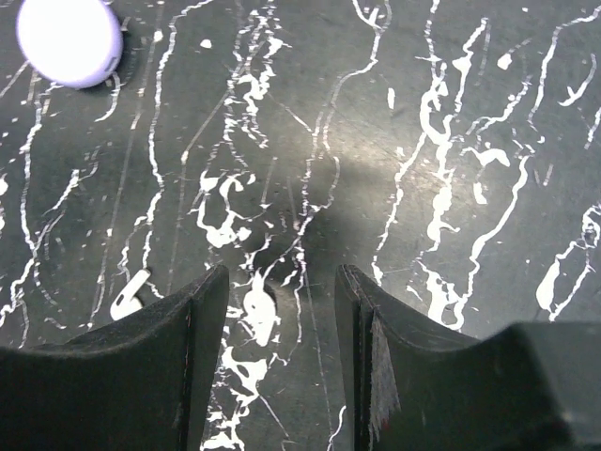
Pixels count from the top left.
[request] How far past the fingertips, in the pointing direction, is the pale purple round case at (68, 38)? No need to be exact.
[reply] 11cm
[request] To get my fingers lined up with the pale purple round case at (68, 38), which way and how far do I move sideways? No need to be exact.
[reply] Left: 11cm
